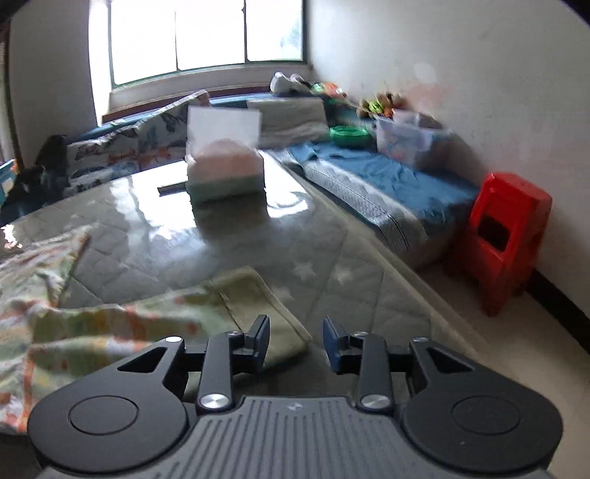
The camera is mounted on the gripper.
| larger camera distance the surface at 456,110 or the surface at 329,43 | The surface at 329,43. |
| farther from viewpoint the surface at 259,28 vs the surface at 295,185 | The surface at 259,28. |
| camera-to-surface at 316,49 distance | 7.3 feet. |
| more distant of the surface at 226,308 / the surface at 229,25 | The surface at 229,25. |
